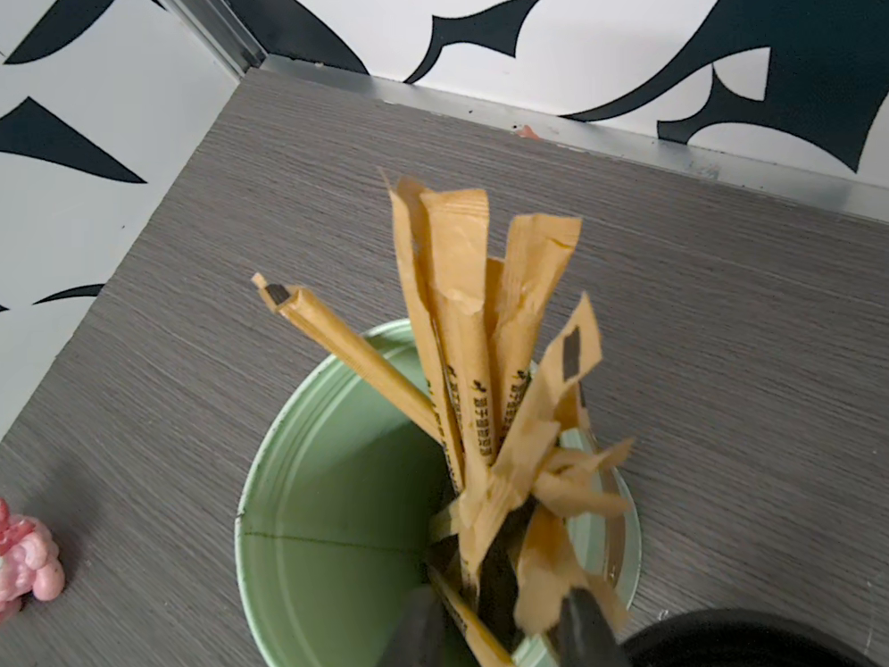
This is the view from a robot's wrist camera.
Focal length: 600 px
[request] You're trying to reach the mint-green cylindrical holder located at (333,550). Move left or right?
[reply] left
[request] In end-effector terms, how much left/right and up/down until the tool tip points at the brown paper-wrapped sticks located at (474,326)? No need to be exact.
[reply] 1 cm to the left; 2 cm up
[request] find the forward offset of the brown paper-wrapped sticks located at (474,326) from the fingertips along the tool axis
No need to be exact.
[reply] around 5 cm
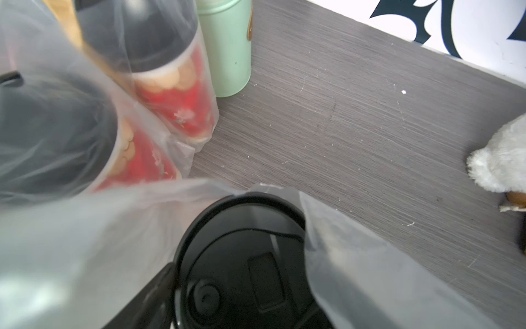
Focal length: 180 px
[request] You're trying to reach the stick holder located at (227,48). Move left or right?
[reply] left
[request] find the forward offset of the stick holder located at (227,48) from the fingertips along the tool axis
No need to be exact.
[reply] around 20 cm
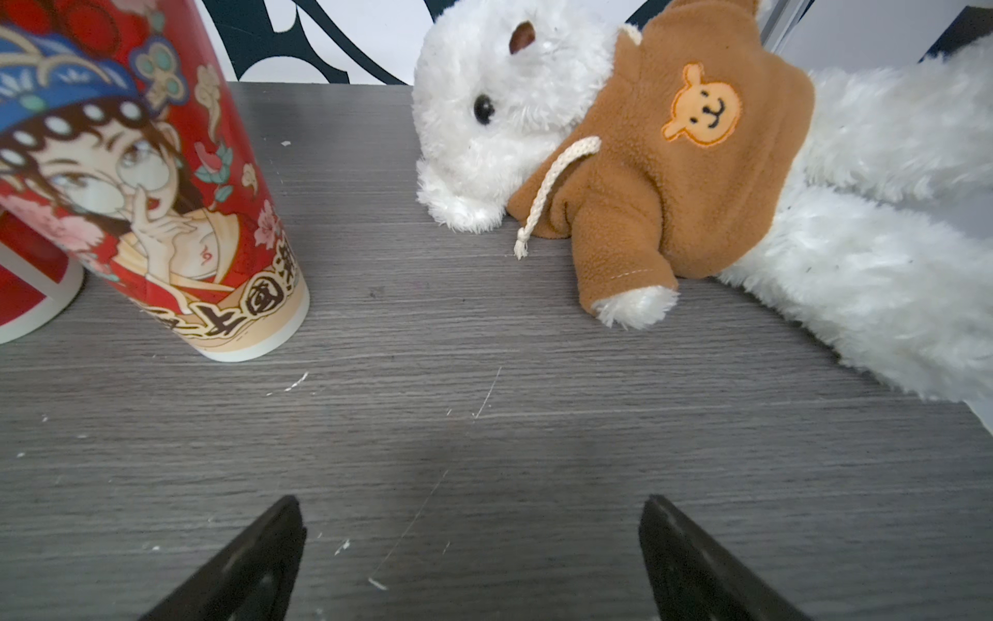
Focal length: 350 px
[request] You're trying to reach the white teddy bear located at (644,161). Move left or right?
[reply] right
[request] find the forward offset of the white teddy bear located at (644,161) from the fingertips along the tool axis
No need to be exact.
[reply] around 12 cm
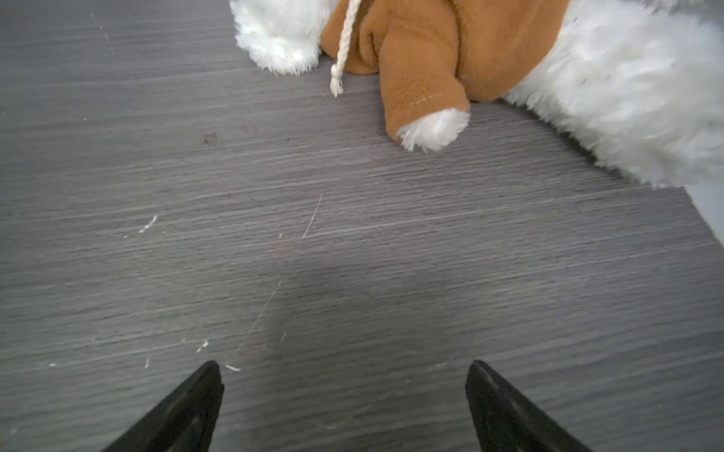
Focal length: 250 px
[request] You're trying to reach the fluffy white teddy bear located at (627,98). Move left or right?
[reply] right
[request] find the forward offset of the fluffy white teddy bear located at (627,98) from the fingertips along the tool axis
No need to be exact.
[reply] around 8 cm
